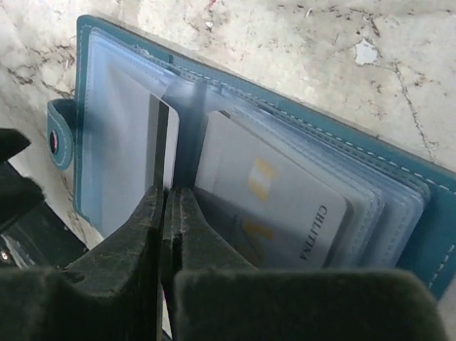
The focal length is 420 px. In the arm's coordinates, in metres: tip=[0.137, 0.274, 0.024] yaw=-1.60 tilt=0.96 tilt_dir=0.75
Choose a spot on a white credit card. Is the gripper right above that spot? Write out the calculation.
White credit card: pixel (279, 213)
Going straight down, the gripper lands at: (198, 184)
Gap right in the image ~ 0.042 m
Gap up in the image ~ 0.004 m
Image right, in the arm's axes = (cos(yaw), sin(yaw)) = (cos(-1.60), sin(-1.60)) = (-0.029, -1.000)
Image up, in the arm's axes = (-sin(yaw), cos(yaw)) = (1.000, -0.029)
Move = gap right * image right + gap up * image up = 0.042 * (-0.029, -1.000) + 0.004 * (1.000, -0.029) = (0.003, -0.042) m
Target = tip + move = (0.137, 0.274) + (0.003, -0.042) = (0.140, 0.232) m
Distance to move = sqrt(0.003**2 + (-0.042)**2) = 0.042 m
Lined up (within 0.02 m)? 0.042 >= 0.02, so no
